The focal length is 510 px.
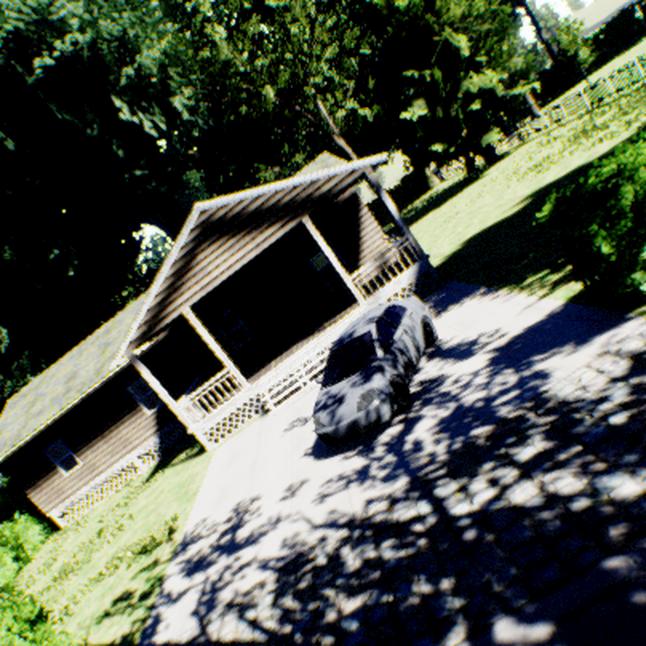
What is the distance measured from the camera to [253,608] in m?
7.16

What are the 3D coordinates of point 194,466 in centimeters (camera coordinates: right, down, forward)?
(-463, 519, 1773)

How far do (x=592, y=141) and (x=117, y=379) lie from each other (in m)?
23.0

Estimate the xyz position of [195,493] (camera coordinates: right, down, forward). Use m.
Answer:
(-3.79, 5.10, 14.58)

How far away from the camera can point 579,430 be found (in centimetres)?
618

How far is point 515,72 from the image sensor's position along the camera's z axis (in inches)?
1538

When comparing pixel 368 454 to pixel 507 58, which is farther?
pixel 507 58

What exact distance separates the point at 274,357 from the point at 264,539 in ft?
39.6

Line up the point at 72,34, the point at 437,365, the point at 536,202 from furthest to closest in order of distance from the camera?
the point at 72,34, the point at 536,202, the point at 437,365

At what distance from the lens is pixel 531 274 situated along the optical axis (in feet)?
42.0

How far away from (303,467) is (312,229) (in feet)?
28.9

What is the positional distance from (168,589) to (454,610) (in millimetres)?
7122

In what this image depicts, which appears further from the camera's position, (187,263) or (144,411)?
(144,411)

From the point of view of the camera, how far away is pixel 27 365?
35.7m

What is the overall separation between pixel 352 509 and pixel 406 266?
12.6 m

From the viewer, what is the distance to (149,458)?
2560 centimetres

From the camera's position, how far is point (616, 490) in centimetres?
501

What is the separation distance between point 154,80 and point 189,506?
29084 millimetres

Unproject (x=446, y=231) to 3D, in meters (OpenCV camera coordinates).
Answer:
(6.41, -4.56, 27.62)

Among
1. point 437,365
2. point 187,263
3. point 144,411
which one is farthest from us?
point 144,411

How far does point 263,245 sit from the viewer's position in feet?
56.7

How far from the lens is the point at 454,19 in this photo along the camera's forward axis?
3737cm
